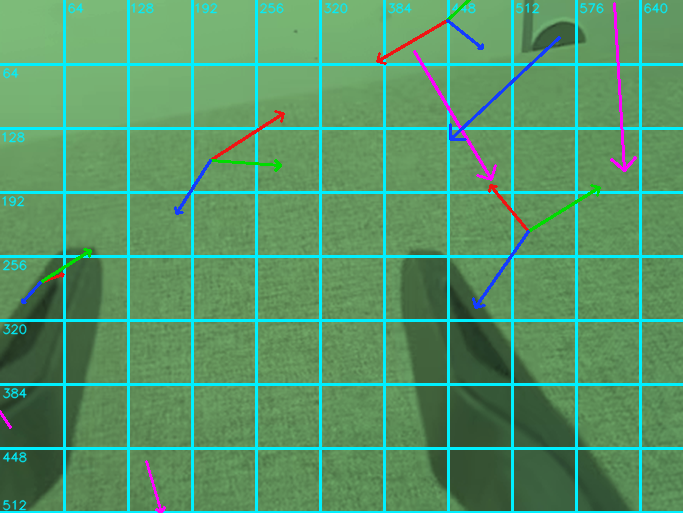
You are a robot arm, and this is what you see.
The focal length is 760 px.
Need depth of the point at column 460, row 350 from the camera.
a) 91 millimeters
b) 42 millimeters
a
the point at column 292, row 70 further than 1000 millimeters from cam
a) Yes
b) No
b
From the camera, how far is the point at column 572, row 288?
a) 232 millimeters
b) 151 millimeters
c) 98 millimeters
a
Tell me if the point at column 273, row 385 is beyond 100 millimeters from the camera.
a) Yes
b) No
a
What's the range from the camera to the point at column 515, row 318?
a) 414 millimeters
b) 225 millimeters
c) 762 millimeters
b
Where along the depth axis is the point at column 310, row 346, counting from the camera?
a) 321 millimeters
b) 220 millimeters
b
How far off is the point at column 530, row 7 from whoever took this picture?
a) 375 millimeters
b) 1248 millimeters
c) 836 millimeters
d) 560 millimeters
d
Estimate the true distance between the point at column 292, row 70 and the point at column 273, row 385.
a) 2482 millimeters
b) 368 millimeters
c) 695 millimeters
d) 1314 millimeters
b
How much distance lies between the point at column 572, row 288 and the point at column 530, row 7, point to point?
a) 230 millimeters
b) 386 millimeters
b
